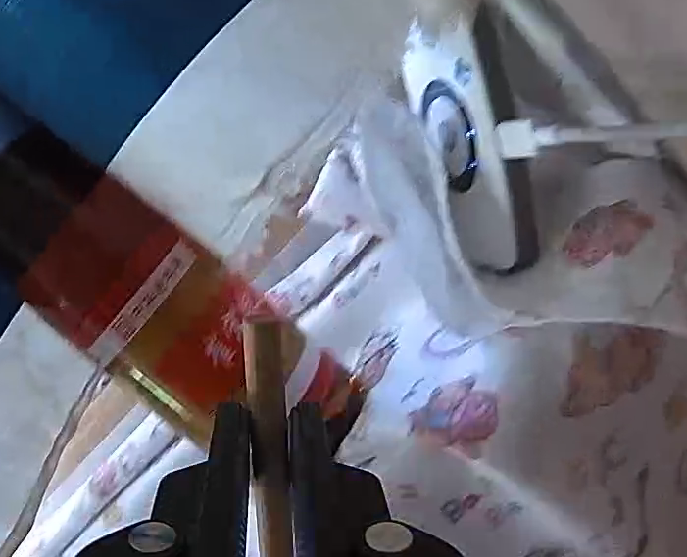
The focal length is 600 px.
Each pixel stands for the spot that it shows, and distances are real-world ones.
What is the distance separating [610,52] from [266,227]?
0.123 meters

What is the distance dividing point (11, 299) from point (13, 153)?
64 mm

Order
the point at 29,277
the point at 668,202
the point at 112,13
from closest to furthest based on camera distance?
the point at 112,13 → the point at 668,202 → the point at 29,277

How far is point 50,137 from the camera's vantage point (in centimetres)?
19.0

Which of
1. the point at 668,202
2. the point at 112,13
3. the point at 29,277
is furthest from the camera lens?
the point at 29,277

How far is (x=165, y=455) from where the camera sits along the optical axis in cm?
29.1

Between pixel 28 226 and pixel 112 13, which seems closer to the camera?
pixel 112 13

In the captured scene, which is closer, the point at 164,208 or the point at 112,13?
the point at 112,13

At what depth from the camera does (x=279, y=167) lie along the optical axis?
0.186 metres

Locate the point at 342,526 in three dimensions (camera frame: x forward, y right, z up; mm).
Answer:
(86, 1, -38)

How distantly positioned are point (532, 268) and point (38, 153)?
0.176m

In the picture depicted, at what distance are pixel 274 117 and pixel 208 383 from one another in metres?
0.094

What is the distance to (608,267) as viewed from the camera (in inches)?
6.91

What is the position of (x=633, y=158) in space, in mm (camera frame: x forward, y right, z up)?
(197, 106, 42)

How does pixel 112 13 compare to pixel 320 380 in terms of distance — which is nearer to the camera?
pixel 112 13

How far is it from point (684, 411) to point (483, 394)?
92 millimetres

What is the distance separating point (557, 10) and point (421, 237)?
0.092m

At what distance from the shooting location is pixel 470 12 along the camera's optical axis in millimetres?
169

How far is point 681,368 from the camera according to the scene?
197mm

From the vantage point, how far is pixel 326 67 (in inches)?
7.45

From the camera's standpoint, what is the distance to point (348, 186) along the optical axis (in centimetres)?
24.5

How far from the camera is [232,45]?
0.174 meters

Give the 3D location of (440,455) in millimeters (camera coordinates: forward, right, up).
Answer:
(184, 32, -56)
